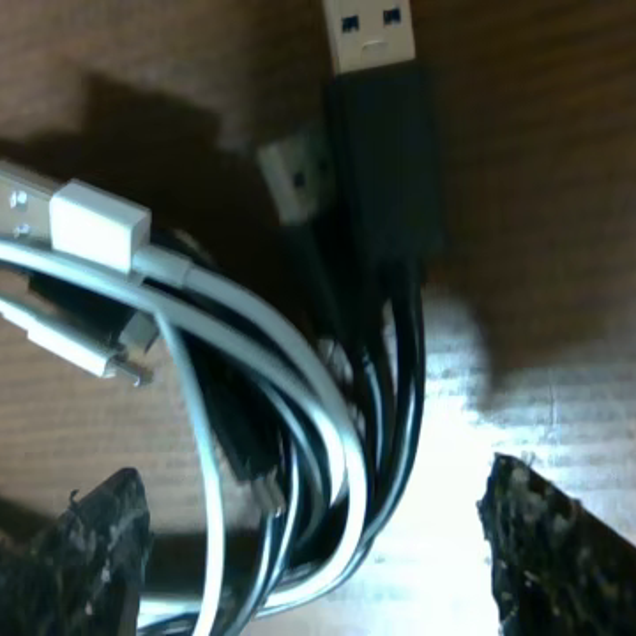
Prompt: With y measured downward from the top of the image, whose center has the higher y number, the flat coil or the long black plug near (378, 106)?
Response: The flat coil

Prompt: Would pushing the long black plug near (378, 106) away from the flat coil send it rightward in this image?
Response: Yes

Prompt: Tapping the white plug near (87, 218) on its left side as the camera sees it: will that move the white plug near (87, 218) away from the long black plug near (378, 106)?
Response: No

